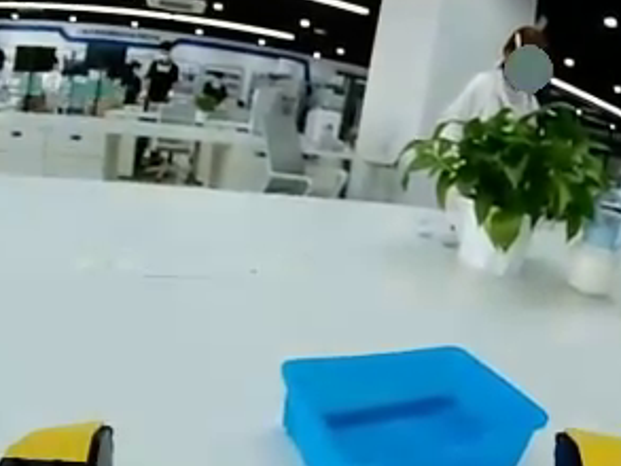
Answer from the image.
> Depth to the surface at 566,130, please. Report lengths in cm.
Approx. 68.5 centimetres.
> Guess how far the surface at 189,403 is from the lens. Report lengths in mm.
Approx. 326 millimetres.
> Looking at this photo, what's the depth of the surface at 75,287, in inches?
Approx. 18.7 inches.
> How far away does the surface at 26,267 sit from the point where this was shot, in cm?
Approx. 48.6 centimetres.
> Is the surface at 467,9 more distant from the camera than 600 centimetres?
No.
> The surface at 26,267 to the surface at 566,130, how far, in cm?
Approx. 86.8 centimetres.
